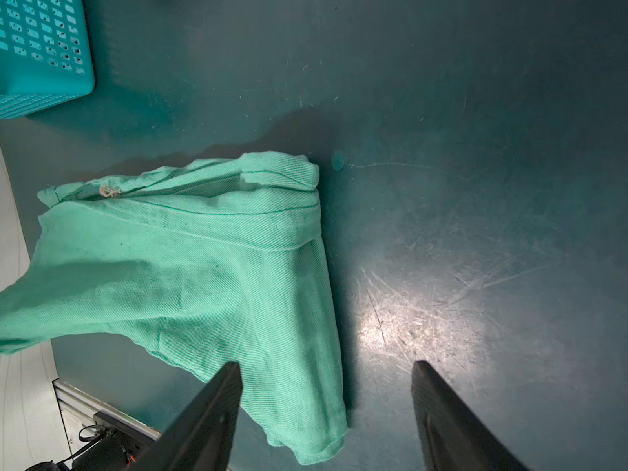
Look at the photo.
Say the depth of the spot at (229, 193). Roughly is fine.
The camera depth at the spot at (229, 193) is 21 centimetres.

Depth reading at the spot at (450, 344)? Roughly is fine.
The camera sees the spot at (450, 344) at a depth of 19 centimetres.

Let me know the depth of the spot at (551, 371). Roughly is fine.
Seen from the camera, the spot at (551, 371) lies at a depth of 16 centimetres.

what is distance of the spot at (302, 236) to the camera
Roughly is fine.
From the lens, the spot at (302, 236) is about 20 centimetres away.

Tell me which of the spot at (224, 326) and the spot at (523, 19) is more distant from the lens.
In terms of distance to the camera, between the spot at (224, 326) and the spot at (523, 19) the larger belongs to the spot at (224, 326).

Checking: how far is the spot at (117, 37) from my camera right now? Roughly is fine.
Along the camera's viewing axis, the spot at (117, 37) is 31 centimetres out.

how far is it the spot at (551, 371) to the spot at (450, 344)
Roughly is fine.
The distance of the spot at (551, 371) from the spot at (450, 344) is about 6 centimetres.

